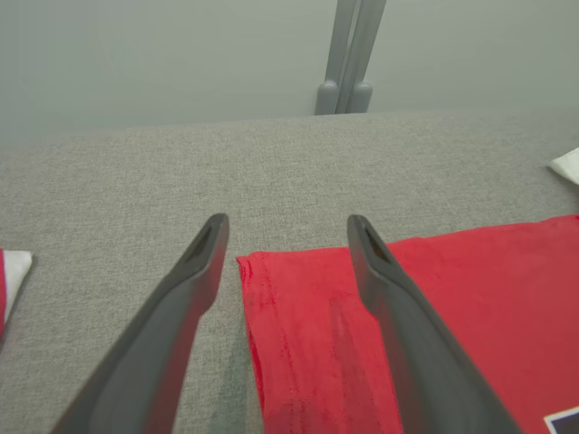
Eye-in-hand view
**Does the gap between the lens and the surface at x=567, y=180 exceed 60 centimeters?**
nope

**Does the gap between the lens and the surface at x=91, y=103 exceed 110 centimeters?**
nope

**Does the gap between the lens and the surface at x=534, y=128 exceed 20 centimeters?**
yep

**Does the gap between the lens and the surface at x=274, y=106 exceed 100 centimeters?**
nope

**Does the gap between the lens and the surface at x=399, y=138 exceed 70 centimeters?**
nope

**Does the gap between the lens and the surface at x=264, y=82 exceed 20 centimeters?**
yep

